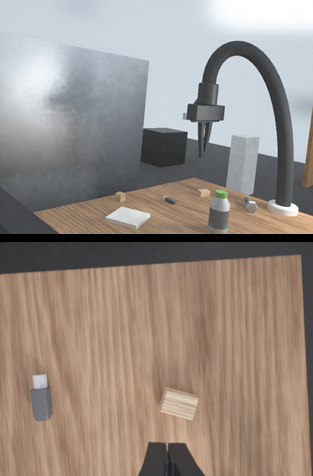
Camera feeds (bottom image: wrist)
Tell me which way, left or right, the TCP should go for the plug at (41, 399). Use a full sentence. Measured against the claw, the plug at (41, 399) lies left.
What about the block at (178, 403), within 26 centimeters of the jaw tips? Yes.
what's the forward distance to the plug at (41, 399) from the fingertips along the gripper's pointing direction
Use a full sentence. Along where the gripper points, the separation between its tips and the plug at (41, 399) is 11.7 centimeters.
